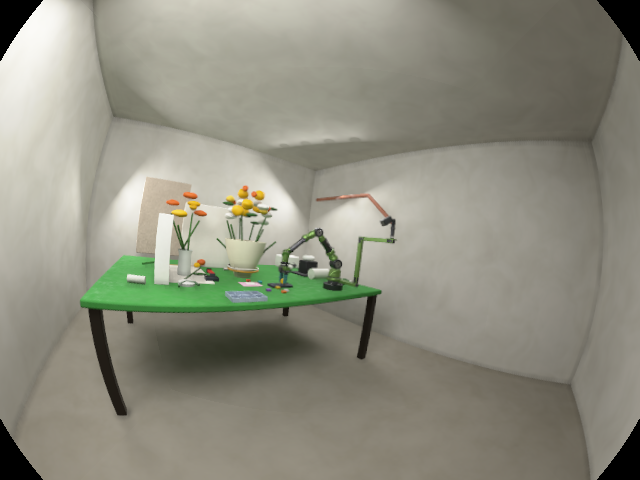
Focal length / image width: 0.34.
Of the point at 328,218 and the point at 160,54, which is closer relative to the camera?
the point at 160,54

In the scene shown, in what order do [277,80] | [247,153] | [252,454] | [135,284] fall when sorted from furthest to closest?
1. [247,153]
2. [277,80]
3. [135,284]
4. [252,454]

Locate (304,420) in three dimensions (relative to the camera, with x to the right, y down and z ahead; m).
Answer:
(-0.097, 1.130, 1.057)

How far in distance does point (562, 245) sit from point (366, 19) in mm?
2464

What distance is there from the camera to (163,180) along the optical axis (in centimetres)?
213.3

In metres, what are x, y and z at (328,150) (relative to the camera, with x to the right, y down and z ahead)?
(0.123, -1.291, 3.007)

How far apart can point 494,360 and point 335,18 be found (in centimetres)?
318.0

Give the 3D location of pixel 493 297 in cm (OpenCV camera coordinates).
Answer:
(176.4, 58.4, 170.7)

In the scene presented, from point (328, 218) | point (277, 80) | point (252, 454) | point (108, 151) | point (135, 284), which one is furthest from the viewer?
point (328, 218)

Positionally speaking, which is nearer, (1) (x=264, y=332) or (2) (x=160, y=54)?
(2) (x=160, y=54)

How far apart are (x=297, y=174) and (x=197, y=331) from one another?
2957mm

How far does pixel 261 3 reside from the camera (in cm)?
71.2

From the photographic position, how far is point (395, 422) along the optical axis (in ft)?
3.42

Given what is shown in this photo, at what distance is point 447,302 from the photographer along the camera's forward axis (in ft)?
6.86

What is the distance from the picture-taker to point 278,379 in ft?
4.89

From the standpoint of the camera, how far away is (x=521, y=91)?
90.1 cm

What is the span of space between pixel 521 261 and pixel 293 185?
3510mm

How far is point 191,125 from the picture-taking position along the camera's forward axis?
7.561 feet

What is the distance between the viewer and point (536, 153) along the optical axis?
1.37 meters

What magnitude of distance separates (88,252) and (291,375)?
2.88 meters

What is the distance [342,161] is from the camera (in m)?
3.38

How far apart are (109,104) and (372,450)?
13.140ft

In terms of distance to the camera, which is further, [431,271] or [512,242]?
[431,271]
